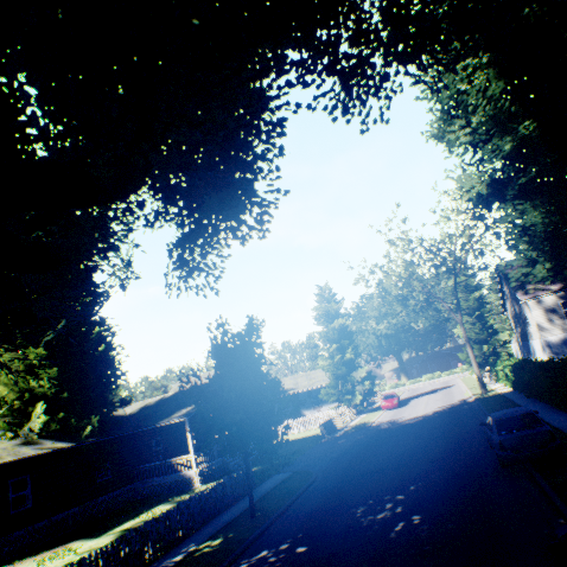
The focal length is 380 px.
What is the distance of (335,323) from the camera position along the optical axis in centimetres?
4452

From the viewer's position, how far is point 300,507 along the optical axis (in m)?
14.2

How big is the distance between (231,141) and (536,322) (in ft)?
91.5

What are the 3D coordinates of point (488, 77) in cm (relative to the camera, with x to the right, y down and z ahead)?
(1133, -1129, 2080)

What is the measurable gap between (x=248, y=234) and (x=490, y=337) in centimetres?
4294

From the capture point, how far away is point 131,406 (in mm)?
32830

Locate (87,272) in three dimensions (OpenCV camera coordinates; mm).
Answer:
(-10966, -561, 22256)

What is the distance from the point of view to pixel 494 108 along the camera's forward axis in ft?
69.4

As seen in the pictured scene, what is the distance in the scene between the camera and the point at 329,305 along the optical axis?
150ft

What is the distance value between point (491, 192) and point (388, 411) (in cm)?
2359

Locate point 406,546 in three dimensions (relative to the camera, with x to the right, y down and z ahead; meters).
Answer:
(3.01, 6.42, 8.76)

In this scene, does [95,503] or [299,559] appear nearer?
[299,559]

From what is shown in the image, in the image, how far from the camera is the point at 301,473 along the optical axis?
19.4m

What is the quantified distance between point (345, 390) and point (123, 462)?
81.4ft

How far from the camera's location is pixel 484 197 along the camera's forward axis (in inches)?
1200

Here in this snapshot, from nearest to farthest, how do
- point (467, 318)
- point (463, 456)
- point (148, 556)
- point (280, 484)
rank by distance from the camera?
point (148, 556) → point (463, 456) → point (280, 484) → point (467, 318)

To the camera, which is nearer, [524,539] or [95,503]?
[524,539]

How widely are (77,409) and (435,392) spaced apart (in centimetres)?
3956

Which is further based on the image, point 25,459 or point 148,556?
point 25,459

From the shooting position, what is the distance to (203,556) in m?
11.5

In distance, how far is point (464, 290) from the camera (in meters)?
49.2

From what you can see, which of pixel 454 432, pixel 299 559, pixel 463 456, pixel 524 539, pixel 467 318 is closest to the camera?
pixel 524 539

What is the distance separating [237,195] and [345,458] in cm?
1530
